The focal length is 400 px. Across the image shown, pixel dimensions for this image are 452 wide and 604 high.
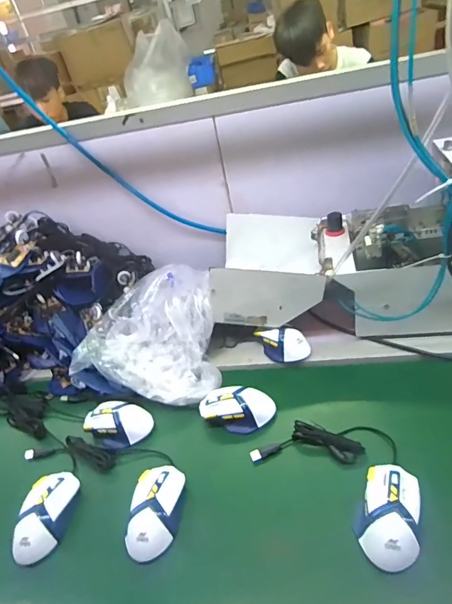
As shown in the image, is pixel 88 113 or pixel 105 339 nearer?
pixel 105 339

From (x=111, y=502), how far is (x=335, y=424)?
380mm

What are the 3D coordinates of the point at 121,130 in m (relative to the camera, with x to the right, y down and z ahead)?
(-0.208, -0.342, 0.821)

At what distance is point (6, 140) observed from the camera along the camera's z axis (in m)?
1.768

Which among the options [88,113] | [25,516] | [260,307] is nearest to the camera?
[25,516]

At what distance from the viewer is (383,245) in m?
0.671

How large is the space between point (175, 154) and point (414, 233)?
0.497m

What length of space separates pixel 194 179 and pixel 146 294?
27.1cm

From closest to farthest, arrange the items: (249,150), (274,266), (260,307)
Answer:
(260,307) → (249,150) → (274,266)

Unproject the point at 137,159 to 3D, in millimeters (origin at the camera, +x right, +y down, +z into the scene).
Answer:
(-187, -302, 865)

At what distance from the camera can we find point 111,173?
89.1cm

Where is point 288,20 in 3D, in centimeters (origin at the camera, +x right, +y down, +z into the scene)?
(25.4, -113.2, 165.8)

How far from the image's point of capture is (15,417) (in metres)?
0.772

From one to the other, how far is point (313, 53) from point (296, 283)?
1.407m

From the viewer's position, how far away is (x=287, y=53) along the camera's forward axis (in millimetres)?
1740

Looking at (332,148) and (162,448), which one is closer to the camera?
(162,448)

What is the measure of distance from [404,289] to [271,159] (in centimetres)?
37.5

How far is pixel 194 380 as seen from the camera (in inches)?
28.61

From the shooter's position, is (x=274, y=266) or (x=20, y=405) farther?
(x=274, y=266)

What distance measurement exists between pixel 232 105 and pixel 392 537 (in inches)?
29.25

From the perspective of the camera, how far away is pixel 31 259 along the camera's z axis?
33.60 inches

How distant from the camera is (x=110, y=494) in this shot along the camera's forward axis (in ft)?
2.057

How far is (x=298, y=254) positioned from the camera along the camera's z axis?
882 mm
